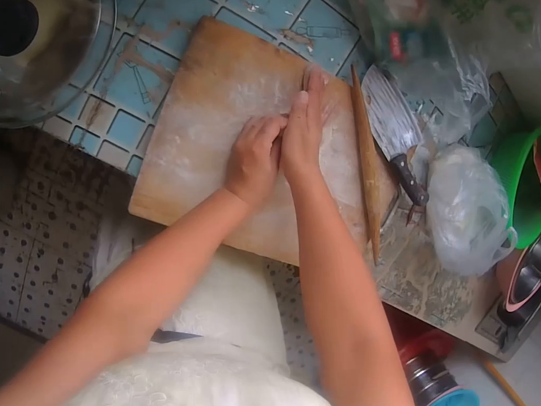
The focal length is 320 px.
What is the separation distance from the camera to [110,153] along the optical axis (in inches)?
16.63

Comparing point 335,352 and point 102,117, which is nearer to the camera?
point 335,352

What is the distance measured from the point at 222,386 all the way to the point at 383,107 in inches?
17.74

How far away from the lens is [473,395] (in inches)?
45.88

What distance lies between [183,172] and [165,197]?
0.04 m

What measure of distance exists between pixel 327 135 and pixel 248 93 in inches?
5.18

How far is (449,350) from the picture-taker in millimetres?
1317

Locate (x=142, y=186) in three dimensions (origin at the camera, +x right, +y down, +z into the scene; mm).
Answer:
(-178, -24, 427)

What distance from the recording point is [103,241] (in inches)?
24.11

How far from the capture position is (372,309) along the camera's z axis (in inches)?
12.76

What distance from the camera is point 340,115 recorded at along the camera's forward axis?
470 mm

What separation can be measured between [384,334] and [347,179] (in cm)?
26.1

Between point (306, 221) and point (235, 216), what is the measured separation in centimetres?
8.6

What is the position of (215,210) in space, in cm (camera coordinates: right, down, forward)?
(-6.4, 0.9, 37.6)

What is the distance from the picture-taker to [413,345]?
1314mm

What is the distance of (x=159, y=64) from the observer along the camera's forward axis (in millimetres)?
398

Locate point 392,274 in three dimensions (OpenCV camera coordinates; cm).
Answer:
(26.3, 14.8, 64.5)

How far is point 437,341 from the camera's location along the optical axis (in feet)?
4.30

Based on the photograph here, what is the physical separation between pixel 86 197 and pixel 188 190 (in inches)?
36.46
